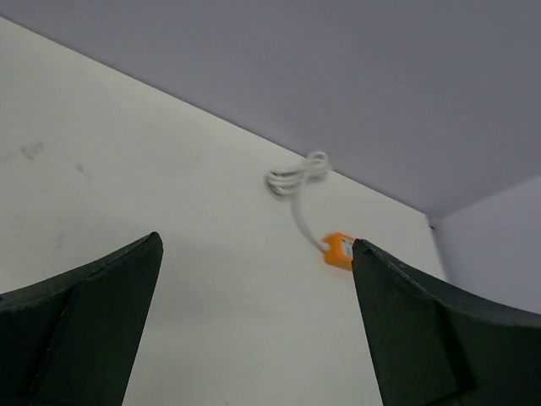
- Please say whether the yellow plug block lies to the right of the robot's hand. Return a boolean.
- true
